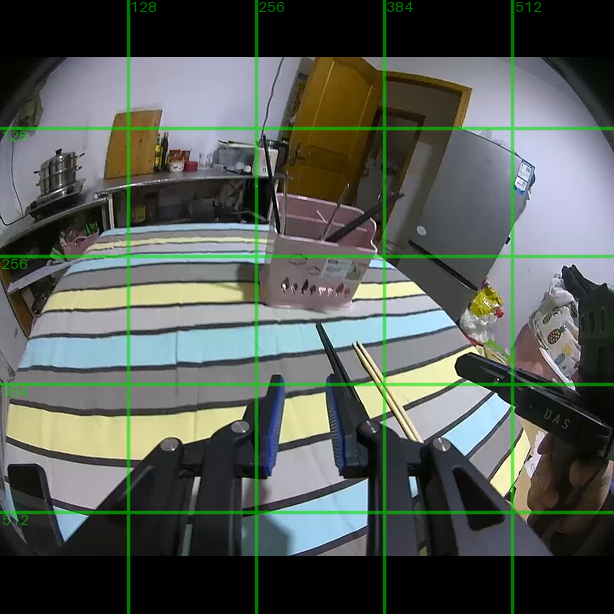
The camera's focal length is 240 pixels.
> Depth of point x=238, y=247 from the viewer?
448 millimetres
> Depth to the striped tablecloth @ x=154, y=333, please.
241 millimetres
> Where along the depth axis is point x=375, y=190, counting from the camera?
3583 millimetres
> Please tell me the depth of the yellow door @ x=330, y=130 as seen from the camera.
1347 millimetres
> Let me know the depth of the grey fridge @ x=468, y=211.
882 millimetres
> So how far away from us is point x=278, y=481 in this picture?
165 millimetres
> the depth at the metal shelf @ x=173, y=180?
866 millimetres
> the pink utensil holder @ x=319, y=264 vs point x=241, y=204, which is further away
Point x=241, y=204
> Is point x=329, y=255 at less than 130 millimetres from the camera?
Nope
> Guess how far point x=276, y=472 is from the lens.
171 millimetres
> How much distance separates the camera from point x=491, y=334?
1137 millimetres
